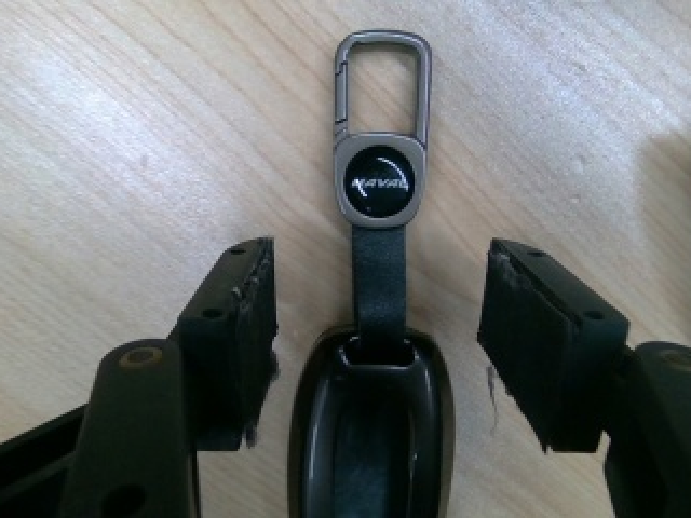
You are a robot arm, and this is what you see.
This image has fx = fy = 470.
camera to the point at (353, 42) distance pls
Roughly 0.104m.
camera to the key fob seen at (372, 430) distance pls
Roughly 0.108m.
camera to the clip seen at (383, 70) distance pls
Roughly 0.107m.
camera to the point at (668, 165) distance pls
Roughly 0.112m.
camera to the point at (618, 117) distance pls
Roughly 0.109m.
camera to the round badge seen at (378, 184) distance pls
Roughly 0.103m.
